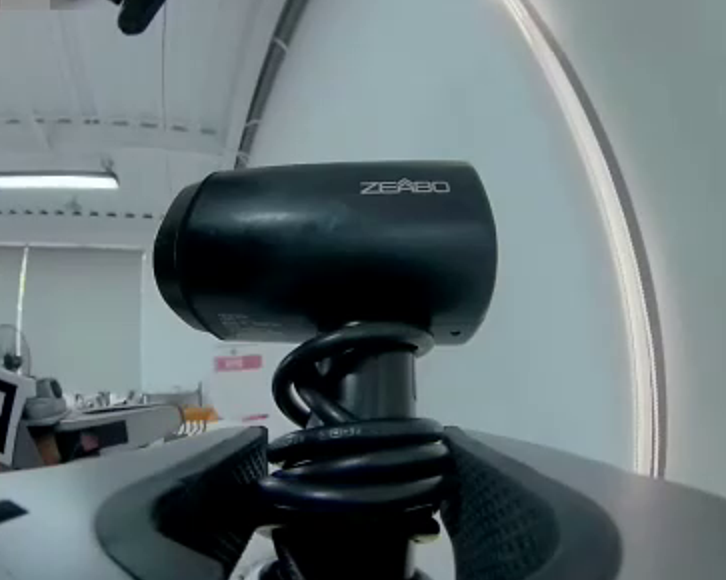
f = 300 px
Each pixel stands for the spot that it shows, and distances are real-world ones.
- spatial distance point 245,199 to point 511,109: 16.8 inches
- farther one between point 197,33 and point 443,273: Point 197,33
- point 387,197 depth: 4.5 inches
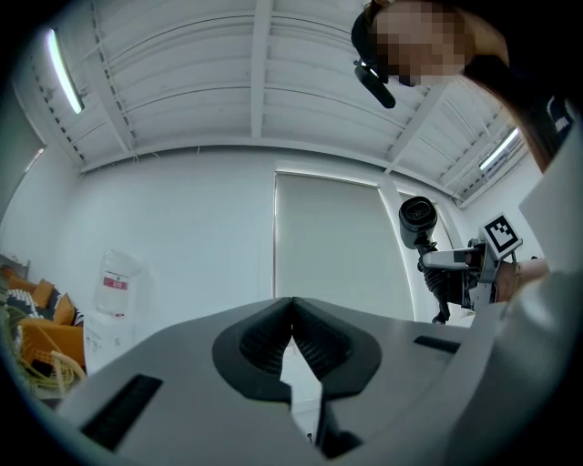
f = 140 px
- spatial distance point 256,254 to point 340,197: 50.2 inches
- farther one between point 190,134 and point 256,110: Point 190,134
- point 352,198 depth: 69.3 inches
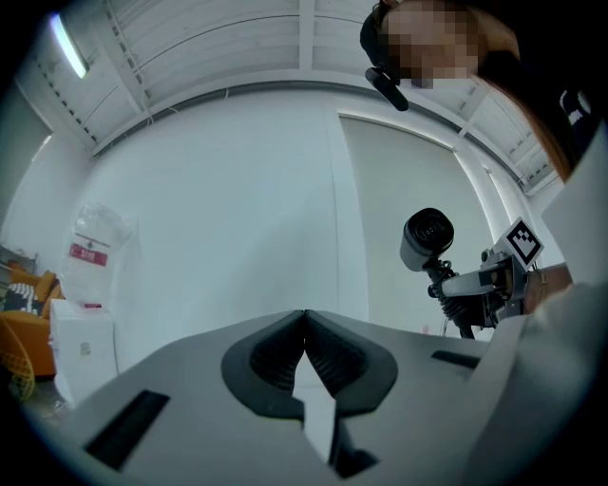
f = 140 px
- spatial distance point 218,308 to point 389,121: 78.3 inches
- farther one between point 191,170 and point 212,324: Point 191,170
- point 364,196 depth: 28.0 inches
